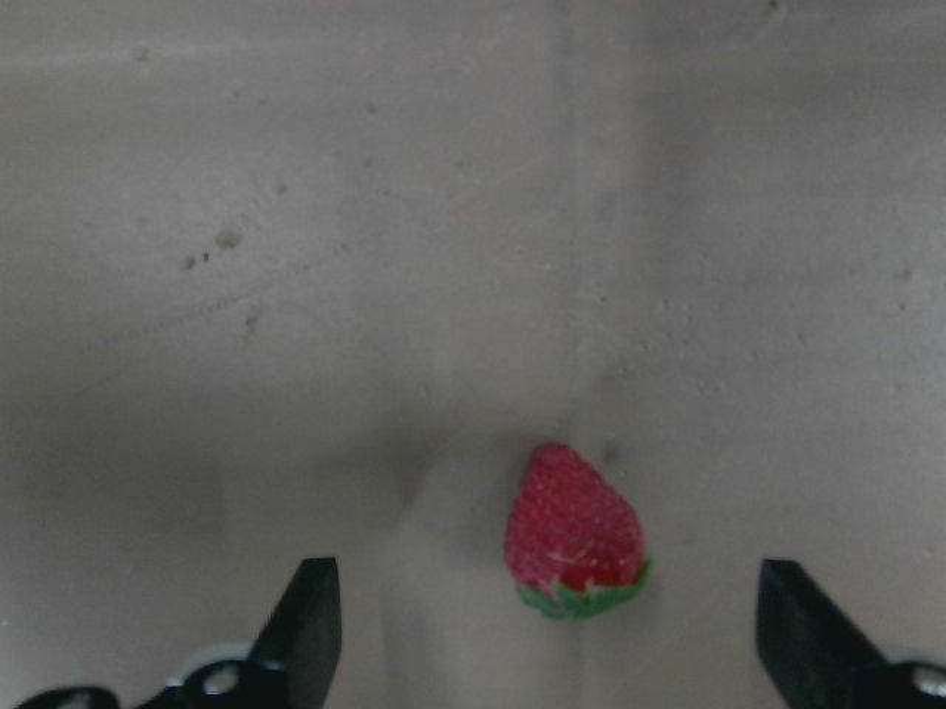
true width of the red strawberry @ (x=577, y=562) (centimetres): 3.3
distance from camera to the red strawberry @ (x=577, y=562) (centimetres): 16.2
